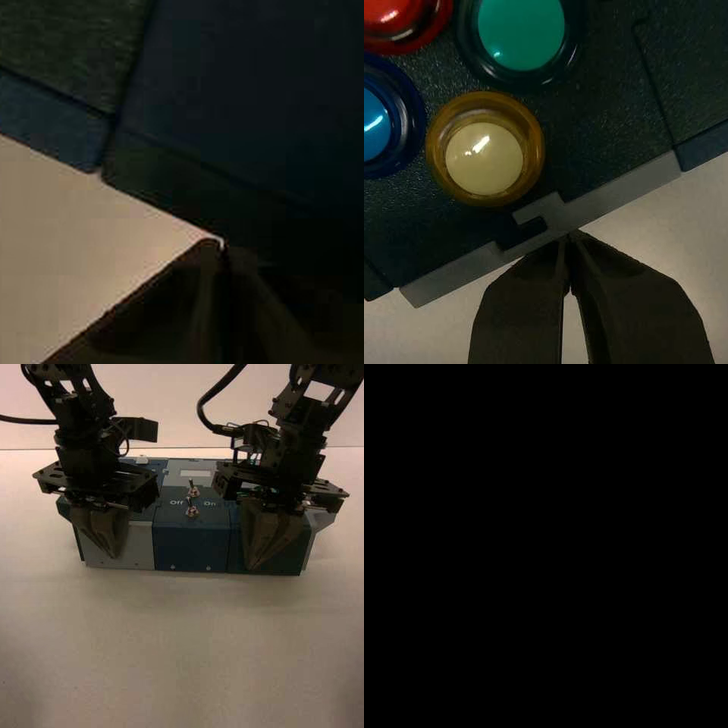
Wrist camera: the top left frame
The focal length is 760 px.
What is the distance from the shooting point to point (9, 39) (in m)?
0.10

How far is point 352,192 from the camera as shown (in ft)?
0.33

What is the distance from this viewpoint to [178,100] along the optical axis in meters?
0.10

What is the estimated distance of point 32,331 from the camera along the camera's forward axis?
25.3cm

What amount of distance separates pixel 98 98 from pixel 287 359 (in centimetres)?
4.2

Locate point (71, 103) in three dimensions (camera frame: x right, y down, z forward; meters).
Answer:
(-0.015, -0.011, 0.104)

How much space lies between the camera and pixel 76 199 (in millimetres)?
221

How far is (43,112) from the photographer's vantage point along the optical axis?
10.5cm

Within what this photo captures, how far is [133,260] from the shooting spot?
22.6 centimetres

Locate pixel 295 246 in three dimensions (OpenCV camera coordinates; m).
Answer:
(0.016, 0.009, 0.107)

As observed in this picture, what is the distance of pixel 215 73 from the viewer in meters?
0.10

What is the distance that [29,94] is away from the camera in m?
0.10

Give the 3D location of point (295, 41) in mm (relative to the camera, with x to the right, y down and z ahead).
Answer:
(14, -17, 91)
